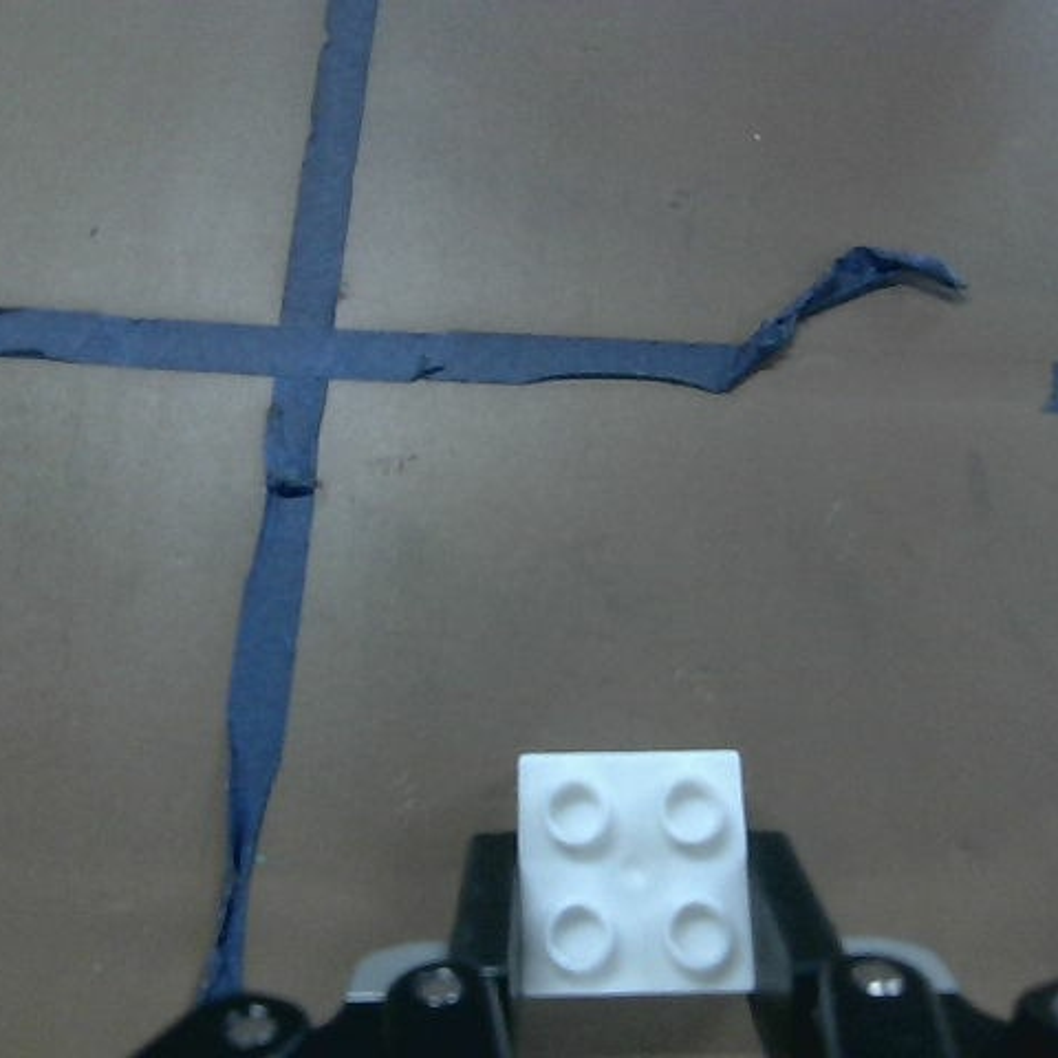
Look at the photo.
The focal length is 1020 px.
- Measured side to side, is the white block larger than 10 millimetres? (Y/N)
- Y.
- How far is the white block from where the picture was taken?
- Roughly 139 millimetres.
